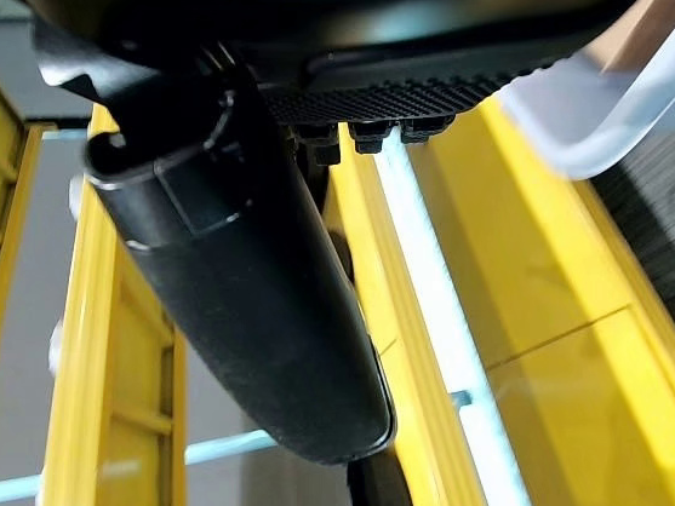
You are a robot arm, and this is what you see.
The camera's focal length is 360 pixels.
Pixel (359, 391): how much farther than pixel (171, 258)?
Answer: 31 millimetres
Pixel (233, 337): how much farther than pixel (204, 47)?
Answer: 22 millimetres
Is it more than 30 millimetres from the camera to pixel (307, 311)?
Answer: Yes
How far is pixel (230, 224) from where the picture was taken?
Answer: 57 millimetres
